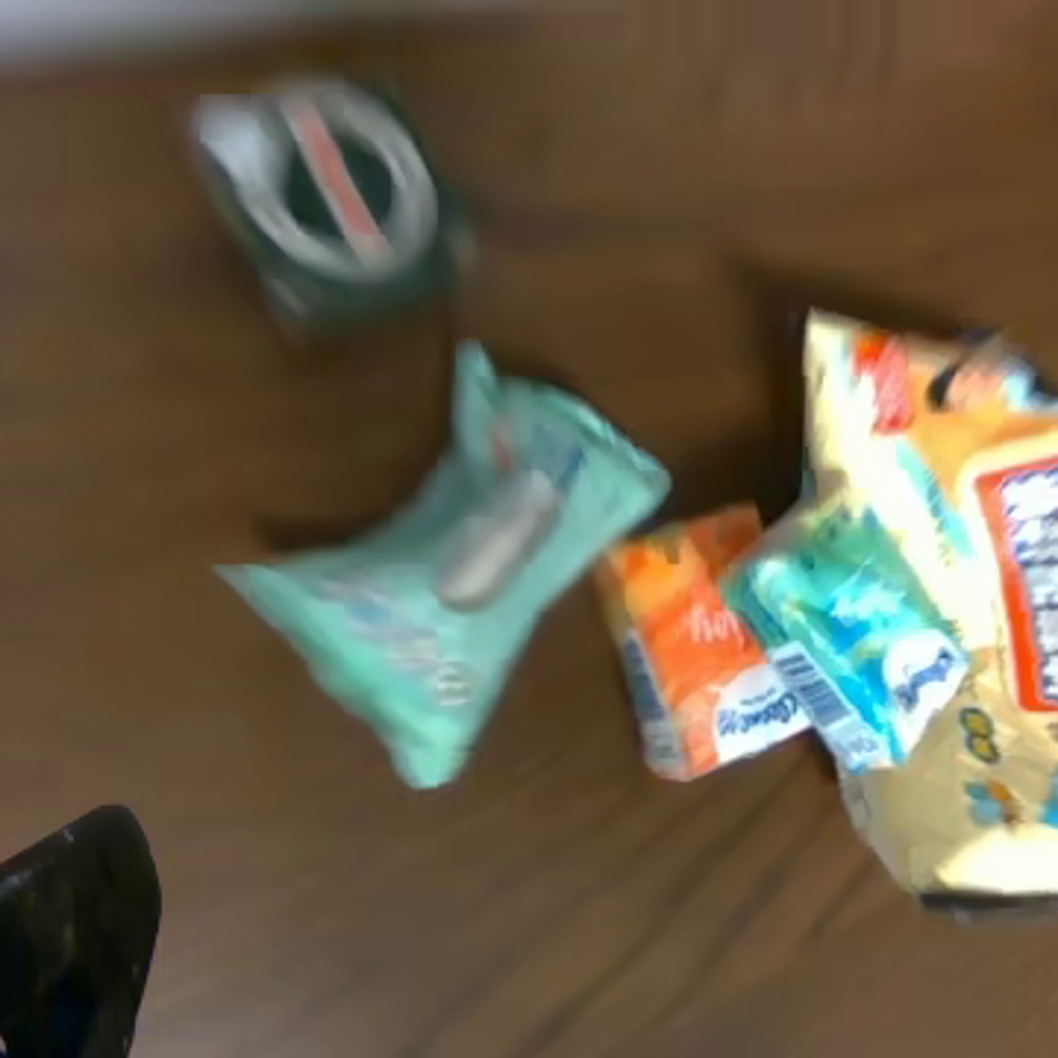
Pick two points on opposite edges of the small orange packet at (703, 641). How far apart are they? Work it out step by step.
Real span ≈ 7.5 cm
Opposite edges: (671, 526), (736, 758)
Apparent span = √((736 - 671)² + (758 - 526)²) = 241 px
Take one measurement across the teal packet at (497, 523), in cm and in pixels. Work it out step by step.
Real span ≈ 11.6 cm
Opposite edges: (323, 686), (605, 424)
Apparent span = √((605 - 323)² + (686 - 424)²) = 385 px
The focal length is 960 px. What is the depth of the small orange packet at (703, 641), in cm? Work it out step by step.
Distance from the camera = focal length · real span / apparent span = 960 · 7.5 / 241 = 29.9 cm
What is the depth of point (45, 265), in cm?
28.5
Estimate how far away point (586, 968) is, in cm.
29.5
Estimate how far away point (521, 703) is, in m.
0.30
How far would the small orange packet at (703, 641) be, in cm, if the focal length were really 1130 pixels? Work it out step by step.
Distance from the camera = focal length · real span / apparent span = 1130 · 7.5 / 241 = 35.2 cm
